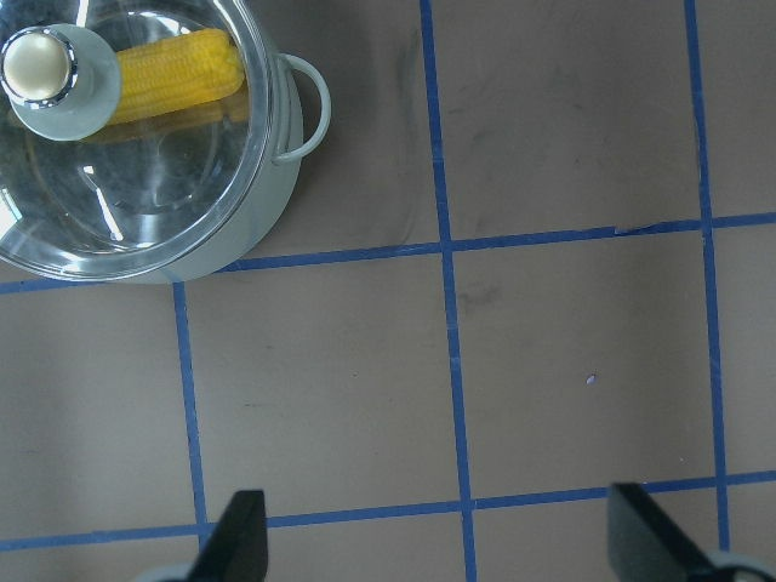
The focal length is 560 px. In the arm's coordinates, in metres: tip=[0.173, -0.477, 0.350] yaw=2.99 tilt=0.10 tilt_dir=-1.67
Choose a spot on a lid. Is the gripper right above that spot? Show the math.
Lid: pixel (109, 205)
Where the gripper would land: (407, 358)
Offset right in the picture: about -0.239 m
Offset up in the picture: about 0.133 m
Picture right, in the arm's axes = (cos(yaw), sin(yaw)) = (cos(2.99), sin(2.99)) = (-0.989, 0.151)
Picture up, in the arm's axes = (-sin(yaw), cos(yaw)) = (-0.151, -0.989)
Move = offset right * picture right + offset up * picture up = -0.239 * (-0.989, 0.151) + 0.133 * (-0.151, -0.989) = (0.216, -0.168) m
Goal = tip + move = (0.173, -0.477) + (0.216, -0.168) = (0.389, -0.645) m
Distance to move = sqrt(0.216^2 + (-0.168)^2) = 0.274 m
Lined up (within 0.02 m)? 0.274 >= 0.02, so no
